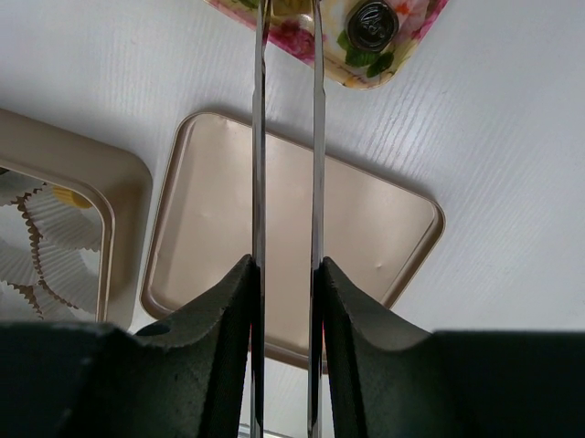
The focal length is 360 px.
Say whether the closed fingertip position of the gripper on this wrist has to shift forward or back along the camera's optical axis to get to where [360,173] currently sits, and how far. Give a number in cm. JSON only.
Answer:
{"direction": "forward", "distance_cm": 8.6}

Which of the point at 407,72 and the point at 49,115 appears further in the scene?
the point at 49,115

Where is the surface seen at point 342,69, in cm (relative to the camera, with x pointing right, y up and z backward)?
(2.7, 8.2, -19.7)

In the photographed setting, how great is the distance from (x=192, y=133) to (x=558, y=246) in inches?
10.47

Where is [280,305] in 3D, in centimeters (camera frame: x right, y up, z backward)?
(-1.1, -7.2, -29.6)

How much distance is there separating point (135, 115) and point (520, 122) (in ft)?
0.78

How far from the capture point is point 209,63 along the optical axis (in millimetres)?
210

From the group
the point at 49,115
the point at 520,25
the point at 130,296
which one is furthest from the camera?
the point at 130,296

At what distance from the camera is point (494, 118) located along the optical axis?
214 millimetres

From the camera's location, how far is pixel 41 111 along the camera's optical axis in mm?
230

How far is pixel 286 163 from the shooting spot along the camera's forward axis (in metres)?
0.24

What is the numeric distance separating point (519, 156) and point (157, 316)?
297mm

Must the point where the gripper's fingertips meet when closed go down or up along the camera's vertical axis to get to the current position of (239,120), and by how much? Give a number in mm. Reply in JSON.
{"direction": "up", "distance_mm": 78}

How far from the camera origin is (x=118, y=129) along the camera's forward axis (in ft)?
0.76

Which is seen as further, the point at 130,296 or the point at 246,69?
the point at 130,296

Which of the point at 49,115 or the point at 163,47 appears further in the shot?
the point at 49,115

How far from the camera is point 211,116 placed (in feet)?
0.73

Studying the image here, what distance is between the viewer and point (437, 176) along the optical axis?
0.23 metres

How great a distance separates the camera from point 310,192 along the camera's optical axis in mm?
244

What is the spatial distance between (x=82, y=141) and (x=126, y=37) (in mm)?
72

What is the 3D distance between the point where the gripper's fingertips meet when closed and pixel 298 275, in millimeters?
133

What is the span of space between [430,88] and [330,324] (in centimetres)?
17.3

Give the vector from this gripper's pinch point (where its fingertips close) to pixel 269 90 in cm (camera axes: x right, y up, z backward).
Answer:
(-1.2, 9.5, -6.6)

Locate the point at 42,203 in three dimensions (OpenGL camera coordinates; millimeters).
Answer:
(-170, 10, -239)

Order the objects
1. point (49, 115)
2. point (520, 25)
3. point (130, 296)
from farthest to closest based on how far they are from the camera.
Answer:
point (130, 296)
point (49, 115)
point (520, 25)

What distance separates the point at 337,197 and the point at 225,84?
10.2 cm

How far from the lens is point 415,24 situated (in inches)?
7.23
